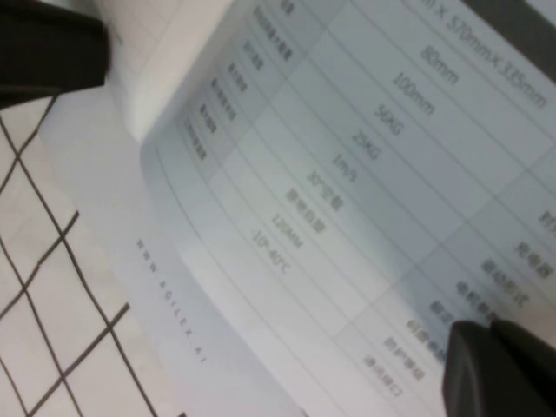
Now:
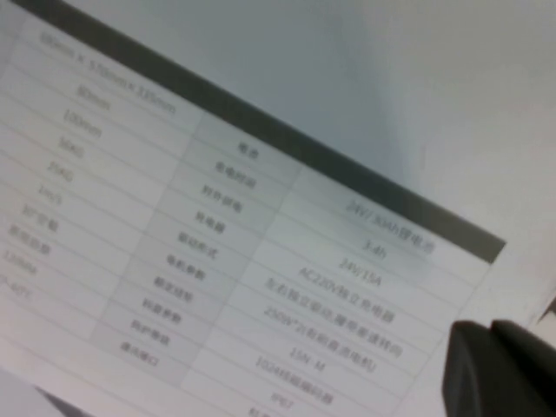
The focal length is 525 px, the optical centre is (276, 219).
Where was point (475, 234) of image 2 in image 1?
out of view
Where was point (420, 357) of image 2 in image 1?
out of view
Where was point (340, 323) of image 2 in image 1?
out of view
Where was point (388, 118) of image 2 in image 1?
out of view
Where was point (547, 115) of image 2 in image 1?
out of view
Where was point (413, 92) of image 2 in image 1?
out of view
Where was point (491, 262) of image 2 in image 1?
out of view
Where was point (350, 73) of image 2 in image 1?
out of view
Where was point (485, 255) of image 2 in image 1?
out of view
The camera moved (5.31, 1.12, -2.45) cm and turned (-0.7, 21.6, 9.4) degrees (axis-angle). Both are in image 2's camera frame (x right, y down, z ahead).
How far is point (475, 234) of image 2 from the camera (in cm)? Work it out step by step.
In image 1: out of view, so can't triangulate
Depth by eye: about 14.9 cm
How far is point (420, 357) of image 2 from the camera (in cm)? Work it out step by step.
In image 1: out of view, so can't triangulate
Depth by eye: about 15.6 cm
